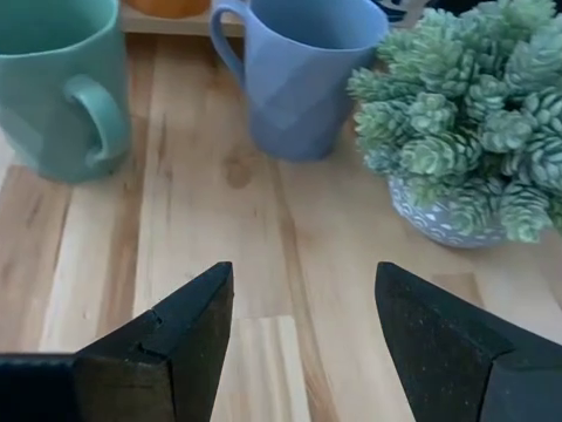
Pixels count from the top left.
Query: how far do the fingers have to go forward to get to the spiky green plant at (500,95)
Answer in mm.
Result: 84 mm
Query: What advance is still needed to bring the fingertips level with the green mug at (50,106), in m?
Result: 0.106 m
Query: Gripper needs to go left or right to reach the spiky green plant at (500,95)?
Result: right
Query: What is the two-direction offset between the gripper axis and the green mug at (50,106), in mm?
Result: left 127 mm, up 41 mm
